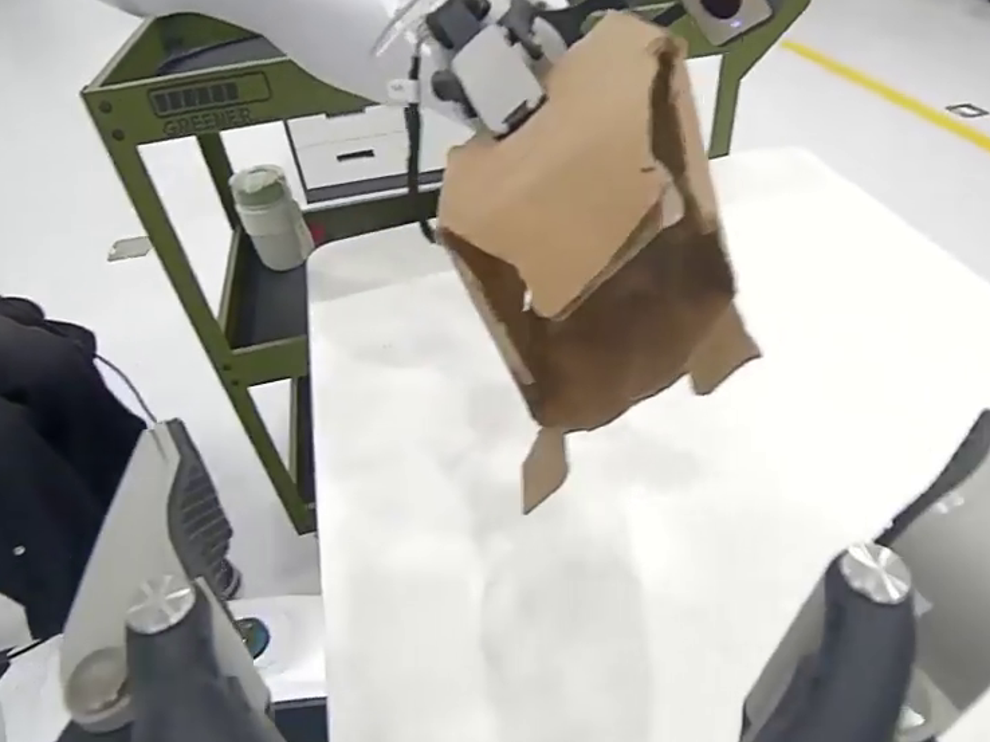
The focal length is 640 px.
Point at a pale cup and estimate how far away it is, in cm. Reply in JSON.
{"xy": [268, 219], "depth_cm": 90.4}
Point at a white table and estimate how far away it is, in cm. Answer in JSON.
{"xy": [914, 342], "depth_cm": 50.8}
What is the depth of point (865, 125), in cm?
243.9
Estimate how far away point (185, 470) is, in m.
0.103
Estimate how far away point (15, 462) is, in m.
0.637
